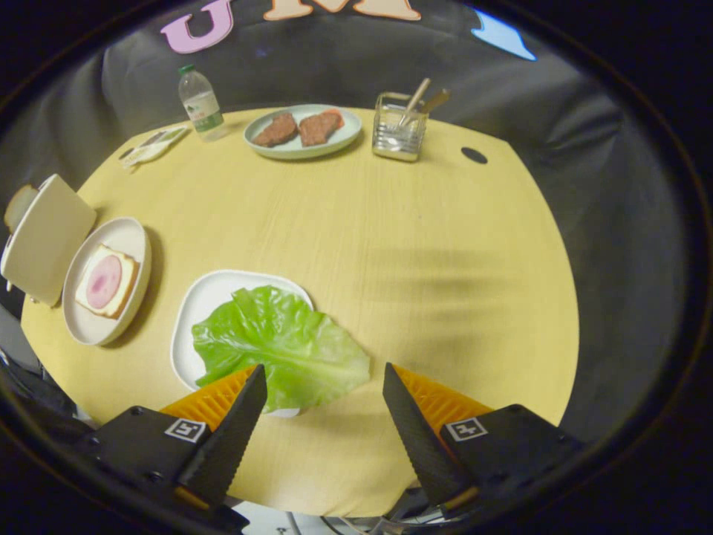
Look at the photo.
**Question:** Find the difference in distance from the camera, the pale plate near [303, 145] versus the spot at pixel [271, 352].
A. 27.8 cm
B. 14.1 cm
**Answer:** B.

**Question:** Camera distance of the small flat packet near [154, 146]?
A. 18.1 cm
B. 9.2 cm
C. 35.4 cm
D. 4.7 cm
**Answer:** C.

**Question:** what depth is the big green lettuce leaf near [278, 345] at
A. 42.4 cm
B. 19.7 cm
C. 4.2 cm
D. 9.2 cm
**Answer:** B.

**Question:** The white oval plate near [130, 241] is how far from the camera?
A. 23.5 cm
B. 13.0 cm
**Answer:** A.

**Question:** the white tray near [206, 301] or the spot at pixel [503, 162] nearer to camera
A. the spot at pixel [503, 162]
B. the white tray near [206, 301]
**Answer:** B.

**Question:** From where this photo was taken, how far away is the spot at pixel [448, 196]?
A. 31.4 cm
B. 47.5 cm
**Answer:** A.

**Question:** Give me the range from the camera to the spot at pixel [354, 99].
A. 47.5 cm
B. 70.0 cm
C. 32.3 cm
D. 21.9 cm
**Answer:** A.

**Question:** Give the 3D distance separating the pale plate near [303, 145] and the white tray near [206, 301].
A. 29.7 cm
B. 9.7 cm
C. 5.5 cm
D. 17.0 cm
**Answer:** A.

